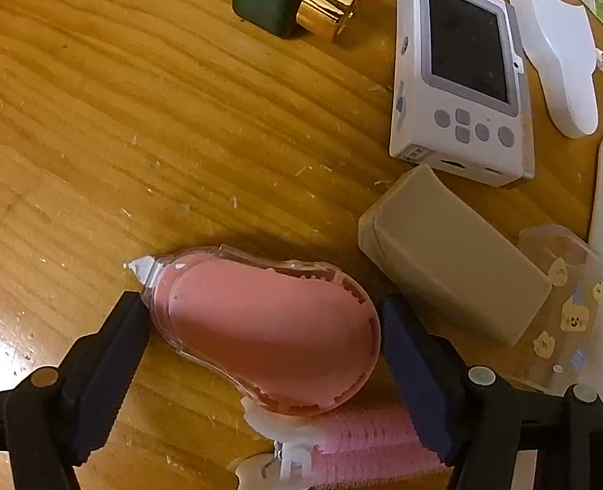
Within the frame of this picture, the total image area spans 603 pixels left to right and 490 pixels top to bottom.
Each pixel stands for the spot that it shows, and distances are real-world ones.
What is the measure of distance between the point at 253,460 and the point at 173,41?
0.527ft

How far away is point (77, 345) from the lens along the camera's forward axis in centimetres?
8.2

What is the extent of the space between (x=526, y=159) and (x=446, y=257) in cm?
6.2

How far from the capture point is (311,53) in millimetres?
141

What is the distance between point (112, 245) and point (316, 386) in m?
0.08

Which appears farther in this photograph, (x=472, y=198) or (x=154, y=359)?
(x=472, y=198)

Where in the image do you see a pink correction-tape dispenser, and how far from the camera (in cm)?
(265,332), 10.7 cm

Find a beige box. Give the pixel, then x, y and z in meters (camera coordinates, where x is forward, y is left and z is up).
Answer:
[447, 274], at (0.102, -0.041, -0.009)

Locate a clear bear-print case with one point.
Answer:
(566, 306)

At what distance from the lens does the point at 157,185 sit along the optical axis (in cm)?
12.6

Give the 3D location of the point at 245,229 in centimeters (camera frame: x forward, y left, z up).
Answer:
(13.0, 1.9, 0.5)

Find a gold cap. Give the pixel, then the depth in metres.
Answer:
(330, 0), 0.114 metres

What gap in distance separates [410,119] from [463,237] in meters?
0.04

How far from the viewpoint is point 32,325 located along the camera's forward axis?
0.368 feet

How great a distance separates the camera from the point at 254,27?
0.14m

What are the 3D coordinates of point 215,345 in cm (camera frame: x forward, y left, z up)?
(10.7, 2.4, -2.9)

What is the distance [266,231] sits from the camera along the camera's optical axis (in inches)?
5.19

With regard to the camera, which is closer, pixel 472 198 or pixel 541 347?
pixel 541 347

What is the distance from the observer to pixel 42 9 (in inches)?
4.72

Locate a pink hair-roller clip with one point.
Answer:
(353, 437)

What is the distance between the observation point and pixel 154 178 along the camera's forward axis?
0.412 feet
